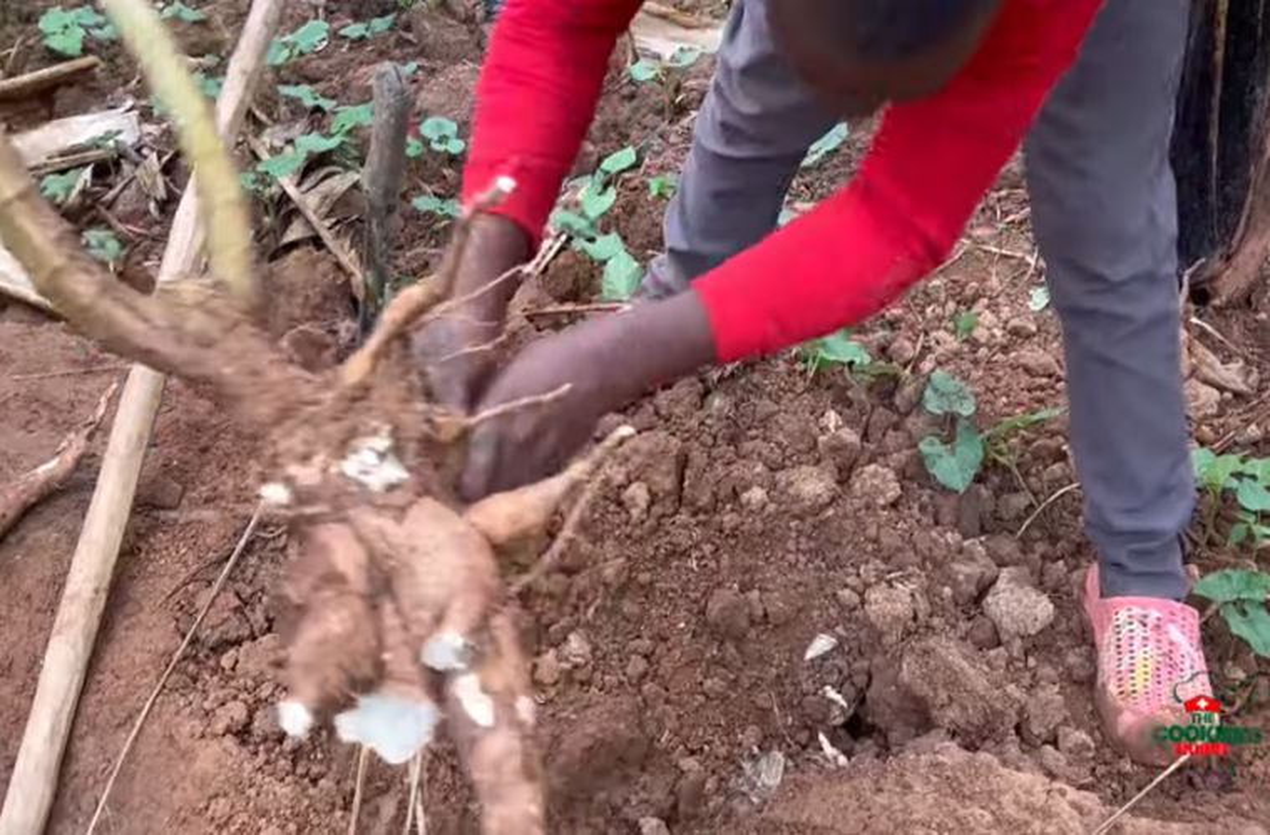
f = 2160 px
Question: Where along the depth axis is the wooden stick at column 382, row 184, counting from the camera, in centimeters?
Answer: 257.3 centimeters.

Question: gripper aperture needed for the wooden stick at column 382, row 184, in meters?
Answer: 0.044 meters.

